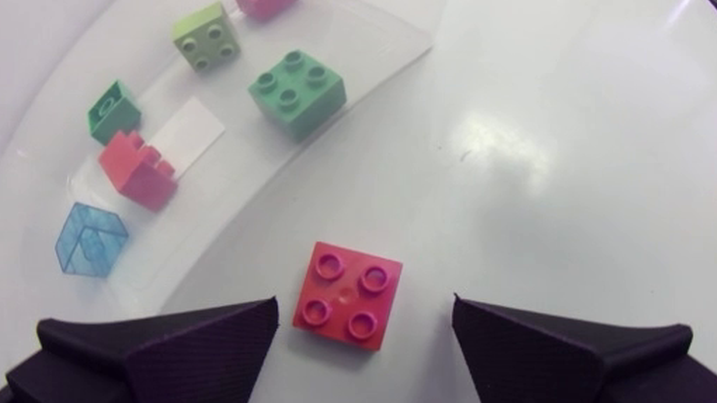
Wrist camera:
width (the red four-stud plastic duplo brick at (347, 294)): 3.1 cm
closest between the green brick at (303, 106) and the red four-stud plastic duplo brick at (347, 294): The red four-stud plastic duplo brick
